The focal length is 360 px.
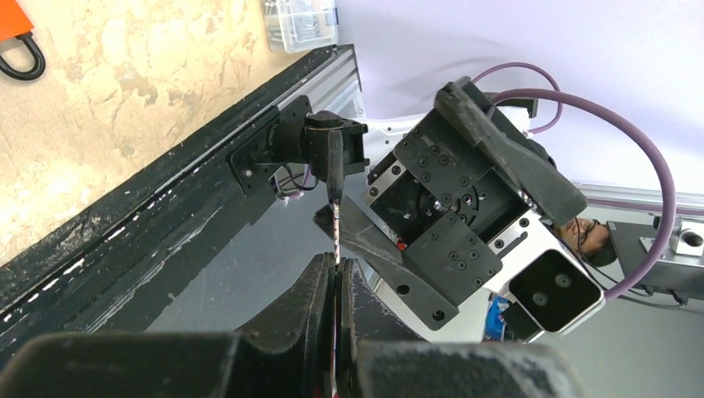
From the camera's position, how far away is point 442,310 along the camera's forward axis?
21.1cm

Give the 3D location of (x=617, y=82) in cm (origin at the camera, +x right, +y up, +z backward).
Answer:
(41.4, 19.1, -56.2)

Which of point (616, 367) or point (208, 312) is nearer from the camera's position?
point (208, 312)

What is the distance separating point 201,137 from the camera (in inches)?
17.28

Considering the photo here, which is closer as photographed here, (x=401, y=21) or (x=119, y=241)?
(x=119, y=241)

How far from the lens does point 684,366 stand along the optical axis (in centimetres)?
259.3

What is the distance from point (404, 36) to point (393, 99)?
133 mm

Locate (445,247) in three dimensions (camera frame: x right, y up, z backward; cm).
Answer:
(5.3, -2.8, -21.7)

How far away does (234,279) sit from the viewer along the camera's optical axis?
51.3cm

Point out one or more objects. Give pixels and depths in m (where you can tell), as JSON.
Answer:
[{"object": "key", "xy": [335, 170], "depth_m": 0.132}, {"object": "black shackle", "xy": [16, 41]}]

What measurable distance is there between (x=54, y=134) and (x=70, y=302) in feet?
0.505

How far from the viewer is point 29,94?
0.286m

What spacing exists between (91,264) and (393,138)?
36.9 centimetres

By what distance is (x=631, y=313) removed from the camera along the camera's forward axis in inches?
111.66

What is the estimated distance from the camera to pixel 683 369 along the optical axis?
2.587m

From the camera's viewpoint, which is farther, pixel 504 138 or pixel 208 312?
pixel 208 312

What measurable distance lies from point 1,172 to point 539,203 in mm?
389

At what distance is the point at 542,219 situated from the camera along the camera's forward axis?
0.702 feet
